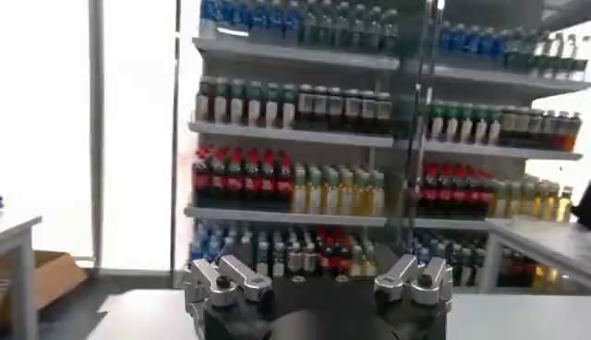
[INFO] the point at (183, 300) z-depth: 0.53 meters.
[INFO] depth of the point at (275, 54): 1.28 meters.
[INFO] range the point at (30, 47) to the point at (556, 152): 2.84 meters.
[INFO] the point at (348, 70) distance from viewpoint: 1.43 meters.
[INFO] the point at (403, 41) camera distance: 1.34 meters.
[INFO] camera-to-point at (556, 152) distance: 1.48 meters.
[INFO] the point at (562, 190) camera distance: 1.53 meters.
